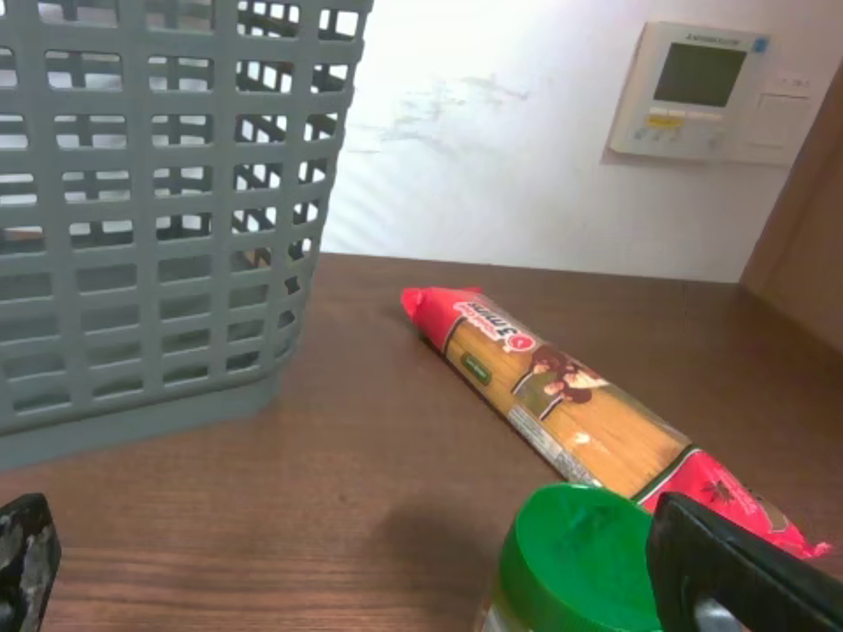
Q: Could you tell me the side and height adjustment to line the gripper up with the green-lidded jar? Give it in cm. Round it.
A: right: 8, down: 9
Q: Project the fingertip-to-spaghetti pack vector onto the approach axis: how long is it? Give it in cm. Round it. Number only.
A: 25
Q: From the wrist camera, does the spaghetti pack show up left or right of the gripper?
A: right
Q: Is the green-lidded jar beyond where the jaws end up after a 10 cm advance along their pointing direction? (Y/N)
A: N.
